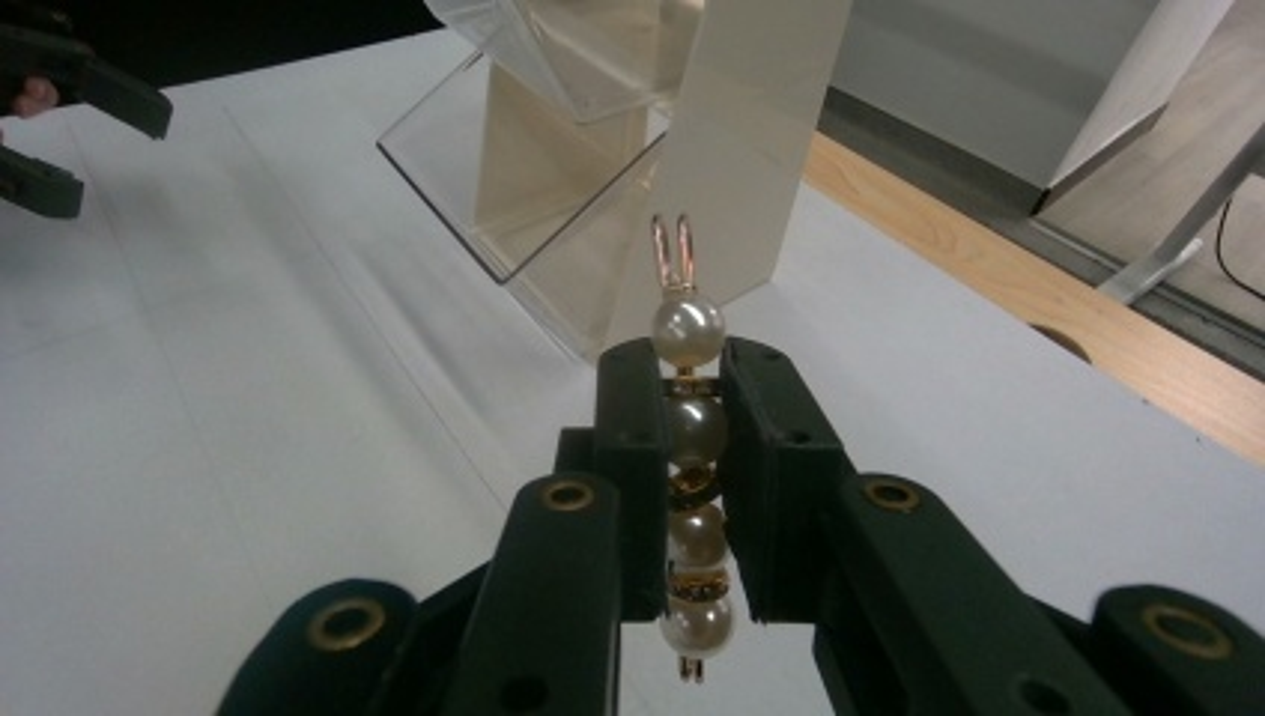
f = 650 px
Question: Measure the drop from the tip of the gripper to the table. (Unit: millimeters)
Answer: About 162 mm

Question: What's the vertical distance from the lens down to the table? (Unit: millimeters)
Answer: About 250 mm

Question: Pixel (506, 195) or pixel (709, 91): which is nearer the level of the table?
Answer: Pixel (506, 195)

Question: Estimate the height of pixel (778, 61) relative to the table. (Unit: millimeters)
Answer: About 137 mm

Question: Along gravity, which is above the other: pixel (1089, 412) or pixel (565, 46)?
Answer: Pixel (565, 46)

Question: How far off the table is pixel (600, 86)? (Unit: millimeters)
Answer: About 124 mm

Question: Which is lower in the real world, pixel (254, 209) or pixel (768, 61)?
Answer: Pixel (254, 209)

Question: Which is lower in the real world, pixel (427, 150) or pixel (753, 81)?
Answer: Pixel (427, 150)

